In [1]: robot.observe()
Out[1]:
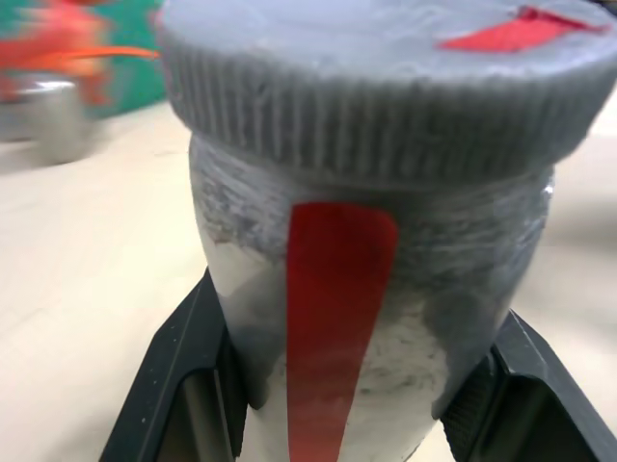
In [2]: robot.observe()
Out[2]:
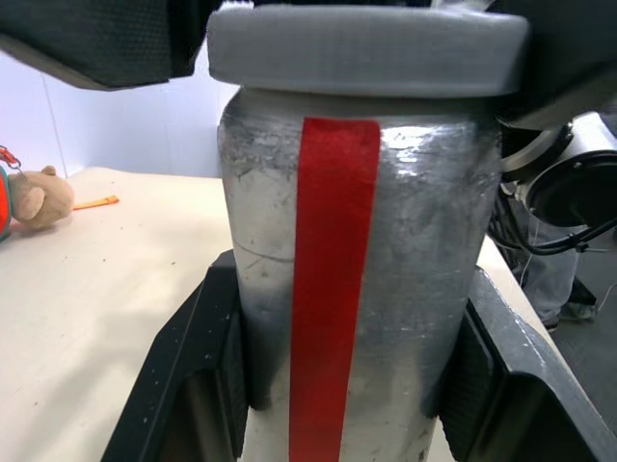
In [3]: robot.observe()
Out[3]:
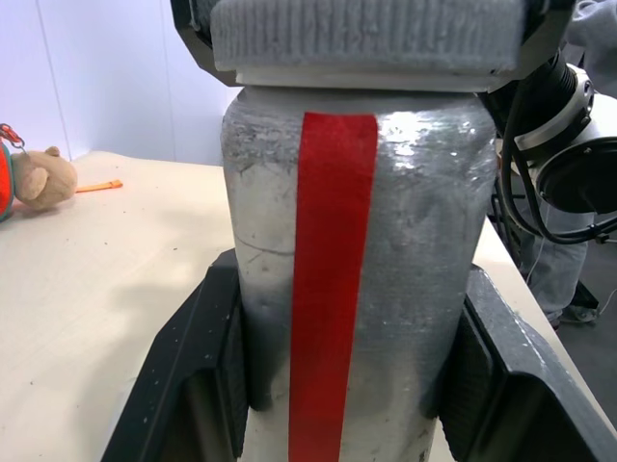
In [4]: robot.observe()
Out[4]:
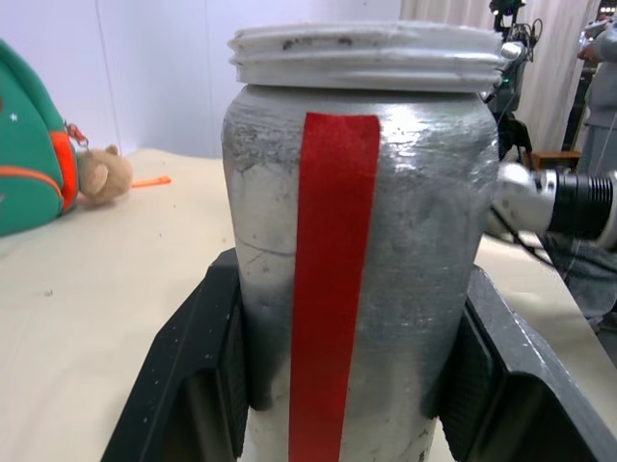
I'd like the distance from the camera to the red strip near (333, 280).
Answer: 5.7 centimetres
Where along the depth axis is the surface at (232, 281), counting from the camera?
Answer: 7.2 centimetres
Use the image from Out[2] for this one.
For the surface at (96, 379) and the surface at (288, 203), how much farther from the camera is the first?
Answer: 20.9 centimetres
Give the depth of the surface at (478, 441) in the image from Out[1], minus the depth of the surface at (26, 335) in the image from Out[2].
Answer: -23.9 centimetres
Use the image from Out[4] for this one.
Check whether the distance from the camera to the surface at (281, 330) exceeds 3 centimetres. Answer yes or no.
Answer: yes
